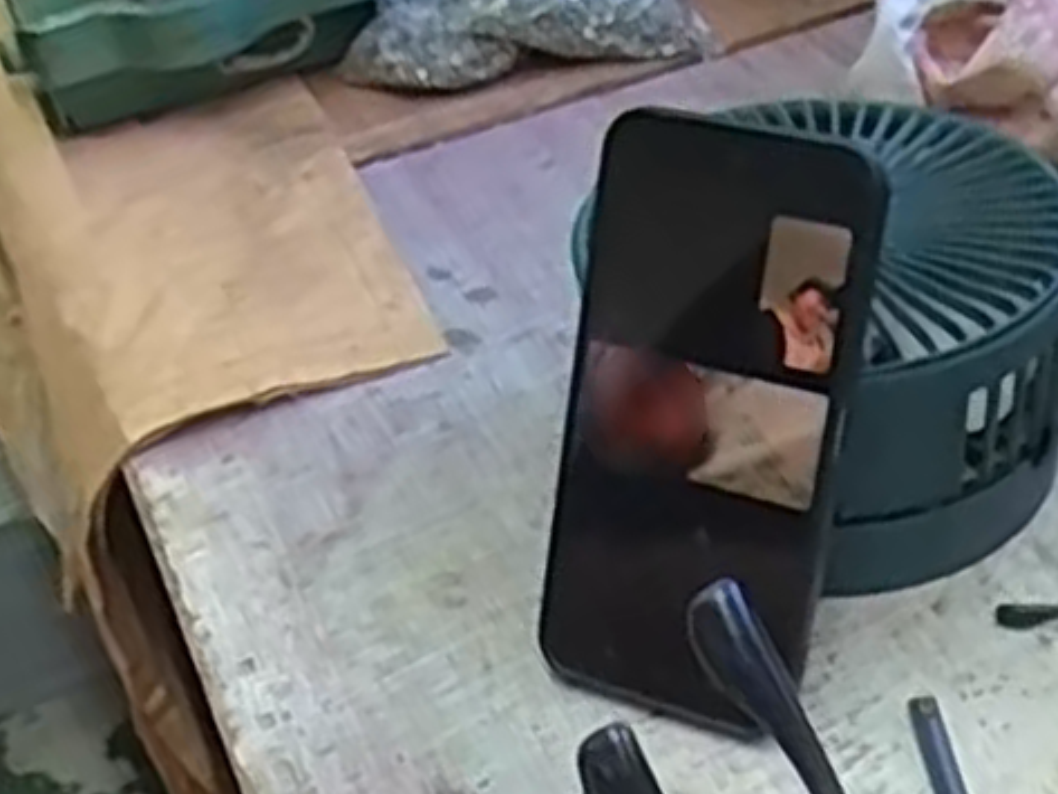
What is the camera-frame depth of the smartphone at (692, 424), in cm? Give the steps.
Edge pixels: (752, 127), (660, 716)
Actual size across the line of sight ≈ 16.4 cm
Apparent size = √((752 − 660)² + (716 − 127)²) = 596 px
Focal length ≈ 1510 px
Depth = focal length × actual size / apparent size = 1510 × 16.4 / 596 = 41.6 cm
